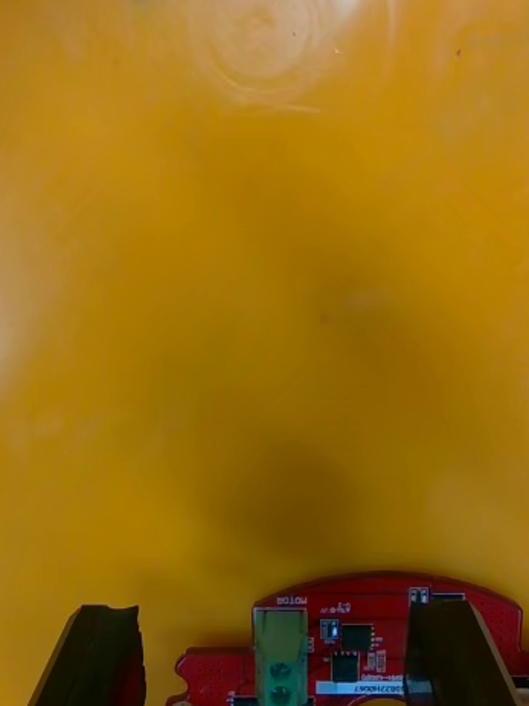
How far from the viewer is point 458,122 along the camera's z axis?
0.089 m

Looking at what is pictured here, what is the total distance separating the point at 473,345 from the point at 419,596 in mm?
53

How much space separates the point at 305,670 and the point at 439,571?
3.4 cm

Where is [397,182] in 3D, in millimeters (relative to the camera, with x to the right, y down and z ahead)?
(21, -27, 92)

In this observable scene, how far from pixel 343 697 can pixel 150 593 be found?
0.149 feet

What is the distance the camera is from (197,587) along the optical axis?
0.401ft

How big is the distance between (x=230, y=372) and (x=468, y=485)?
0.161ft

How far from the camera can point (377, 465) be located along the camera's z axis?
0.110 m

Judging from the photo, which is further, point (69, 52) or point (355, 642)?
point (355, 642)

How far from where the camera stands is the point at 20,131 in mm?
93

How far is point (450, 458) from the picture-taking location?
10.9 centimetres

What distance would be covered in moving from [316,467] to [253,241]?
0.043 meters

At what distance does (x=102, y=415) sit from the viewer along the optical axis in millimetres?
110

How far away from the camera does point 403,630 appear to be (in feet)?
0.393

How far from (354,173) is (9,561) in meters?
0.101

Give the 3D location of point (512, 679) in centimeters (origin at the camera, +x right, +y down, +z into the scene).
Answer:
(5.2, 6.8, 12.3)

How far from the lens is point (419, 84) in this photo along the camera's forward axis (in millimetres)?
87

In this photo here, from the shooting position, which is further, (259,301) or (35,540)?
(35,540)

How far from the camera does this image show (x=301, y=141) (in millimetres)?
91

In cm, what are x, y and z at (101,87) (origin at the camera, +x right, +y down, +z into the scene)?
(-2.5, -4.0, 9.0)

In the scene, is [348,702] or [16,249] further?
[348,702]
